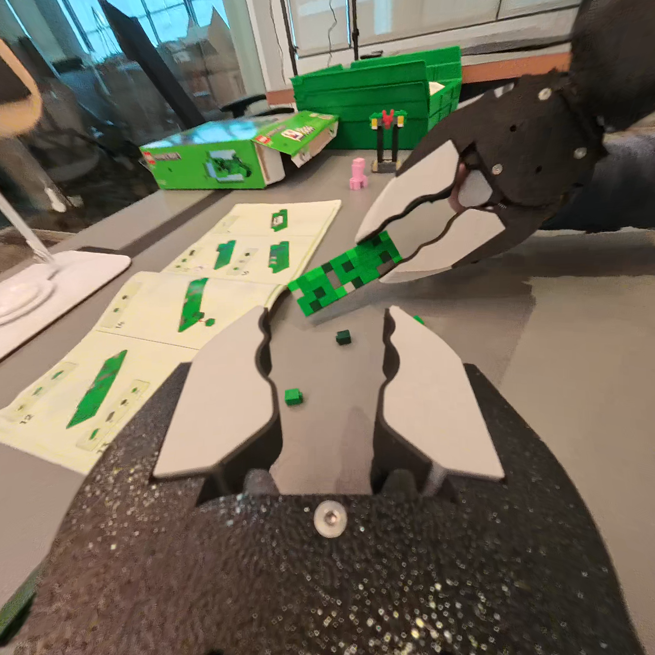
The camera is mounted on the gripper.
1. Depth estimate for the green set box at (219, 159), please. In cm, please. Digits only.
48.3
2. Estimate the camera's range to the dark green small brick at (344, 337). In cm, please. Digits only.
21.3
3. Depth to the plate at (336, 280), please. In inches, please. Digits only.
9.1
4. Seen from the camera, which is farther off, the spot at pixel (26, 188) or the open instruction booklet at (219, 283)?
spot at pixel (26, 188)
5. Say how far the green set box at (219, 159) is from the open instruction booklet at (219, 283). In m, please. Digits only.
0.340
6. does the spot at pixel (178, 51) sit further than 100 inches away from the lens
yes
